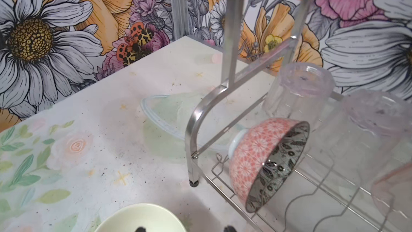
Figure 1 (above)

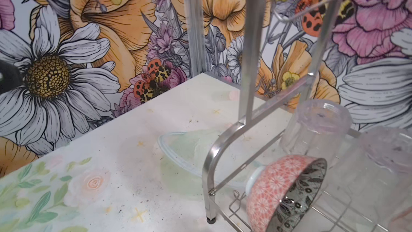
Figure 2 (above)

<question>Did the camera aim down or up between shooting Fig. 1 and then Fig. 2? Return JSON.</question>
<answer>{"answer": "up"}</answer>
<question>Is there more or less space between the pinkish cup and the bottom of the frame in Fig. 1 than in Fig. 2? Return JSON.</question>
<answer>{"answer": "more"}</answer>
